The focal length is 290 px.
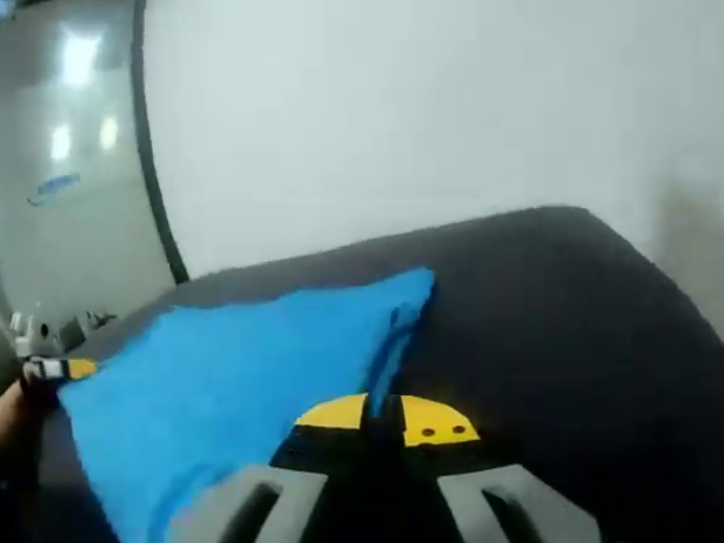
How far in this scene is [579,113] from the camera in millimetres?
338

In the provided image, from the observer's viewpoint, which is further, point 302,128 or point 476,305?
point 302,128

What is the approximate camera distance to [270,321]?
29.0cm

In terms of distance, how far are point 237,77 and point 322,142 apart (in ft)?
1.112

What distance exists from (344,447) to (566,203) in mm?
536

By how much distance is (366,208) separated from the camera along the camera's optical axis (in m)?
0.601

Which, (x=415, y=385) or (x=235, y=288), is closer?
(x=415, y=385)

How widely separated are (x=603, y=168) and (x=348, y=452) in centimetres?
56.3

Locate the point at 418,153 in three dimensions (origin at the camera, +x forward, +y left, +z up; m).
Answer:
(0.506, -0.103, 0.221)

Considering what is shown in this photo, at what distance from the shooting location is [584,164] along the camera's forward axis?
37.4 cm

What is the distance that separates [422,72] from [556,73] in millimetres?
246

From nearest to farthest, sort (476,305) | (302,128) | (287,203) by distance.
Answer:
(476,305) < (302,128) < (287,203)

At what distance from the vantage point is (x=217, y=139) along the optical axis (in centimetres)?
70.1

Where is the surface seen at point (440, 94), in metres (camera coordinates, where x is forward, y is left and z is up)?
(0.439, -0.135, 0.319)

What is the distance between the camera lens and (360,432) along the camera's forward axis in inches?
3.23

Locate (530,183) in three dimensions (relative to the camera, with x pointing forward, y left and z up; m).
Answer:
(0.438, -0.296, 0.156)

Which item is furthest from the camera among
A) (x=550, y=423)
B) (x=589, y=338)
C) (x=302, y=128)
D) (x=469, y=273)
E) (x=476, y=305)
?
(x=302, y=128)

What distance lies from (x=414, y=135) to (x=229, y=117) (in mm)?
515

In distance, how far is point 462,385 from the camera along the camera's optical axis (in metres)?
0.146

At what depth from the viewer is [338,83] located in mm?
505

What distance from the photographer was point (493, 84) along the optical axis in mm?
390

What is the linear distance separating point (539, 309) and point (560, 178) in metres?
0.370
